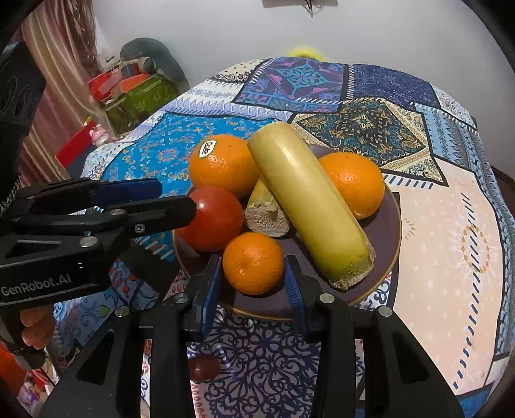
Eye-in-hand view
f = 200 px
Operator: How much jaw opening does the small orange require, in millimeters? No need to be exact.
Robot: Best guess: 36 millimetres.
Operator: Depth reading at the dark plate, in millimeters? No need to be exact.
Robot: Roughly 124 millimetres.
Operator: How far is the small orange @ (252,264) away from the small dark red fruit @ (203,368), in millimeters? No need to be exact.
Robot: That's roughly 81 millimetres.
